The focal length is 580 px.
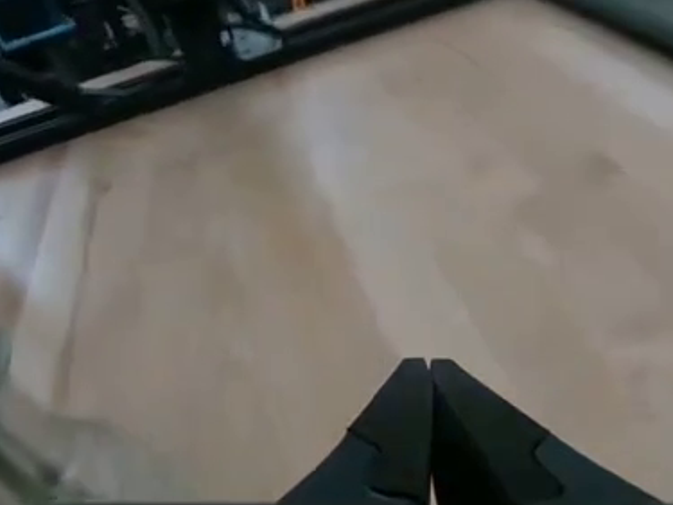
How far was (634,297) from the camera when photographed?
0.958ft

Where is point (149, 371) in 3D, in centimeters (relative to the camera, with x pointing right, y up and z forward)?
(-10.9, -7.0, 34.4)

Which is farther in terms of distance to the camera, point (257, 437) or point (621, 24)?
point (621, 24)

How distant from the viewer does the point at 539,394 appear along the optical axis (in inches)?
10.35

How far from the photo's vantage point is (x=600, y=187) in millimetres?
368

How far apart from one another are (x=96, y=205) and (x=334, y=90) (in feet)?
0.839

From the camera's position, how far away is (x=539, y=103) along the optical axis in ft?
1.561

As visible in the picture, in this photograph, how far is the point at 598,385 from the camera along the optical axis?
0.258 metres

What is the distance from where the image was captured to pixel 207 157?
21.62 inches

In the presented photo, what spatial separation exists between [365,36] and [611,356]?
0.540 meters

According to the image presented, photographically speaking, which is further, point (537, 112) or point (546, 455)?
point (537, 112)

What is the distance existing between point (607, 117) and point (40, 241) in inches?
18.51

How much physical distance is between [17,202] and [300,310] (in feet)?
1.222

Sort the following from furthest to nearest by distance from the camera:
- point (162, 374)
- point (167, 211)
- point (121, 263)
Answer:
point (167, 211)
point (121, 263)
point (162, 374)

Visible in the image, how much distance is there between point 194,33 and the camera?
0.641m

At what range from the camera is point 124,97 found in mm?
664

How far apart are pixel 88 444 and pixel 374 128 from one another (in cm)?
33.4

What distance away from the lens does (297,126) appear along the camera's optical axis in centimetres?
55.4

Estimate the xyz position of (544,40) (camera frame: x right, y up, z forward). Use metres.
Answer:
(0.209, 0.211, 0.572)

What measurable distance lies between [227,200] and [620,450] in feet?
1.131

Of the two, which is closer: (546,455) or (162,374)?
(546,455)

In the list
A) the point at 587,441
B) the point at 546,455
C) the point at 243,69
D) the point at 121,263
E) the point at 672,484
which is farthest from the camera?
the point at 243,69

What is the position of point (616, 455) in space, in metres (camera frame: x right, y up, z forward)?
(0.118, -0.085, 0.230)
